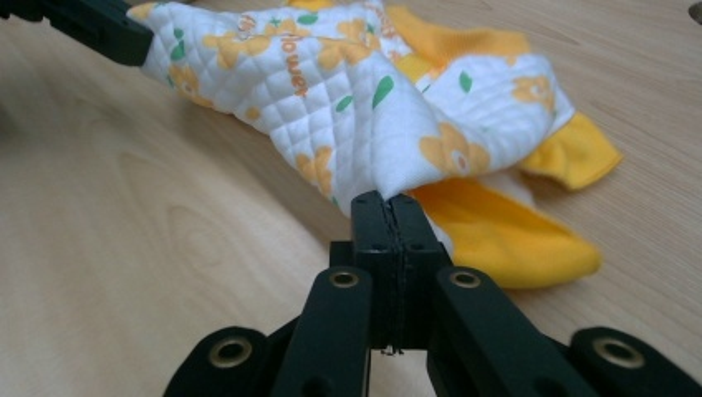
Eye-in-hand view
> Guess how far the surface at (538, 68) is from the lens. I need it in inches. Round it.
7 inches
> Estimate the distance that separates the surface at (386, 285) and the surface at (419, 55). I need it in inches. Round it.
7 inches
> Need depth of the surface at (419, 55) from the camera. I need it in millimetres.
222 millimetres
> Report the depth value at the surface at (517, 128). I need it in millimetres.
167 millimetres
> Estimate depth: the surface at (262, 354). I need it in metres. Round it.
0.05 metres
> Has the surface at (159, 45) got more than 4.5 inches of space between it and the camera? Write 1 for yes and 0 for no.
1
